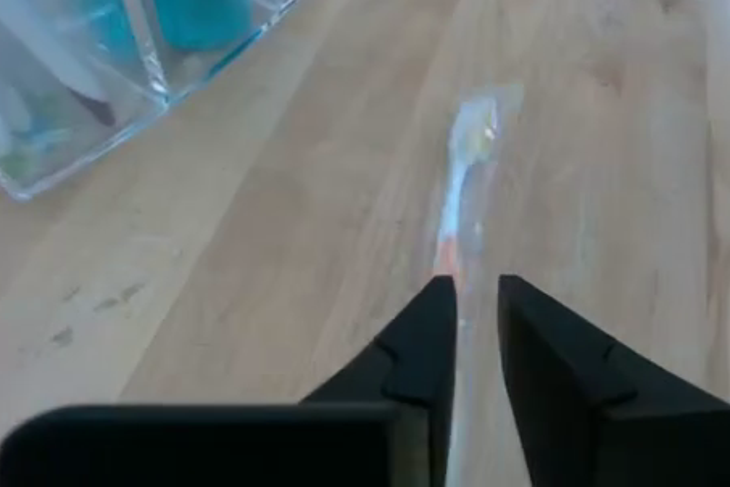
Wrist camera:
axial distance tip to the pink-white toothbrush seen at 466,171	4.3 in
